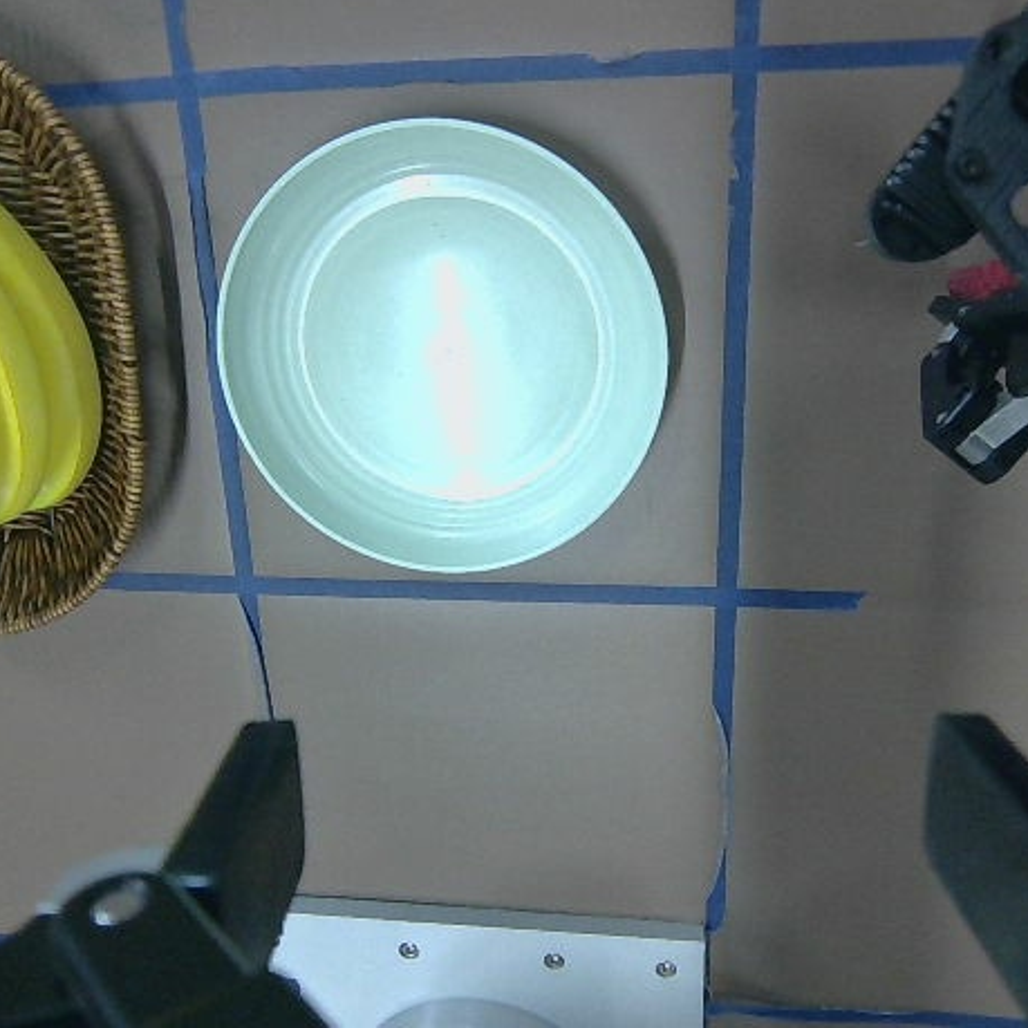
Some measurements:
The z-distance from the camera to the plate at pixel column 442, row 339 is 468 millimetres.
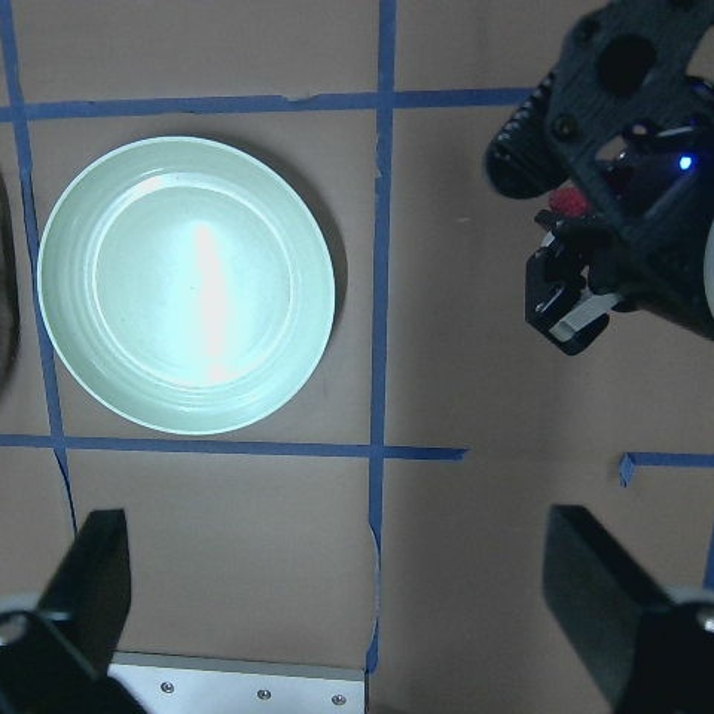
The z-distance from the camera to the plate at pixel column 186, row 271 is 468 millimetres.
